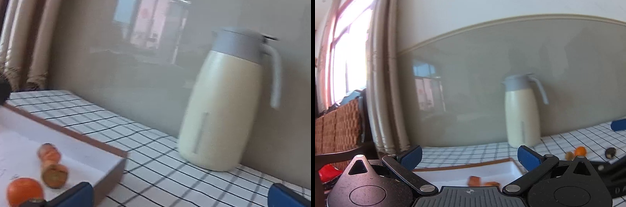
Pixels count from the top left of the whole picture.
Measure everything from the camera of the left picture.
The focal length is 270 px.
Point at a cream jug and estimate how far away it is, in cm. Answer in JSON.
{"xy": [224, 100], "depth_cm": 48.1}
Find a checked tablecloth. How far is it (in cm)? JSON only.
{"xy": [152, 150], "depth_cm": 53.3}
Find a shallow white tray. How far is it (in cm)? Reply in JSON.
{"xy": [113, 169], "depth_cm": 32.4}
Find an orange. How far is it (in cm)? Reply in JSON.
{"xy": [24, 192], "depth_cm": 23.7}
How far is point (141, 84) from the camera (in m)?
0.69
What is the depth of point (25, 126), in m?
0.40
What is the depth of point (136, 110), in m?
0.70
